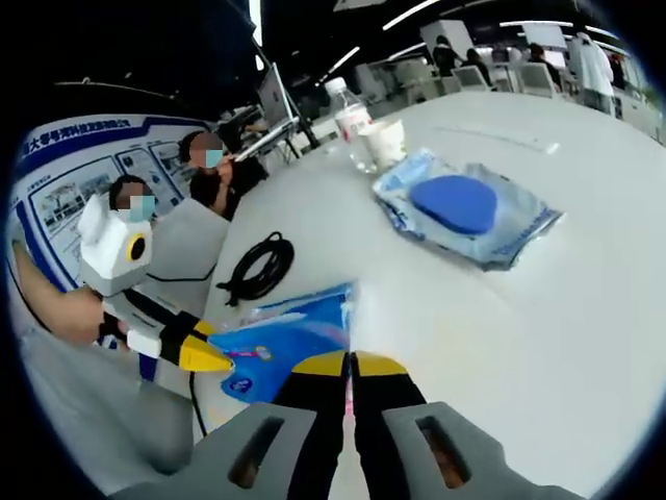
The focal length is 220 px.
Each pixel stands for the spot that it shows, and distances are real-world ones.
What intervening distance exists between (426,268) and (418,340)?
0.206ft

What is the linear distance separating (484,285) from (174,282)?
49.8 centimetres

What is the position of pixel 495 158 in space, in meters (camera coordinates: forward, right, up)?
(0.240, 0.216, 0.138)

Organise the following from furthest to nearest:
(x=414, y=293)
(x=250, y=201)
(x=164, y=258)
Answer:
(x=250, y=201), (x=164, y=258), (x=414, y=293)

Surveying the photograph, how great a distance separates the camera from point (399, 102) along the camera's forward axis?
3988mm

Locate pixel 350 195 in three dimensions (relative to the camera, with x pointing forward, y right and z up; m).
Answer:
(0.333, 0.007, 0.092)

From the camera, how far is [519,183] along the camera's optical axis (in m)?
0.19

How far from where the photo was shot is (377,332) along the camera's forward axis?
0.494 feet

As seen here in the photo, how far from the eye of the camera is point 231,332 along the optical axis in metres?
0.15

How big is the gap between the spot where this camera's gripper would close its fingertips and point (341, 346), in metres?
0.02

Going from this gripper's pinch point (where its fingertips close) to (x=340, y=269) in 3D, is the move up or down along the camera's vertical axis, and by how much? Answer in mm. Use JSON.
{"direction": "up", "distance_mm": 41}

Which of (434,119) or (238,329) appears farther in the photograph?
(434,119)

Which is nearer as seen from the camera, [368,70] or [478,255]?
[478,255]

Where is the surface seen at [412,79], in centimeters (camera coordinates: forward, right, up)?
(360.0, 149.9, 390.5)

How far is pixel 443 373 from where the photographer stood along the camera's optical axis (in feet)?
0.35

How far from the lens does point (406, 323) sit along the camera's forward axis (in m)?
0.15

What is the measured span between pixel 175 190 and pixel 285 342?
133.80 inches

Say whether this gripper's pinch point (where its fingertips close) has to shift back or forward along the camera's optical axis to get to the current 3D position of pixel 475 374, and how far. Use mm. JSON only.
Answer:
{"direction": "back", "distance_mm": 30}

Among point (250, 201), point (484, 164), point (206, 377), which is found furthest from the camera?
point (250, 201)

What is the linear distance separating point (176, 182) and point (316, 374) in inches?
140.98

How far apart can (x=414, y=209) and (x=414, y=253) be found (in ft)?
0.20

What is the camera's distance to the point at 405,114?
698 mm

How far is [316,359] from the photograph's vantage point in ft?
0.31

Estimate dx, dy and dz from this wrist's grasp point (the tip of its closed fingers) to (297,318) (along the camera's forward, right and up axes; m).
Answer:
(0.026, -0.046, 0.009)

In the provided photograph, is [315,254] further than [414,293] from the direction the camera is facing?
Yes

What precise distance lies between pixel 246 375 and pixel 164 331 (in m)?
0.08

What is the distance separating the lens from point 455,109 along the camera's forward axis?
516mm
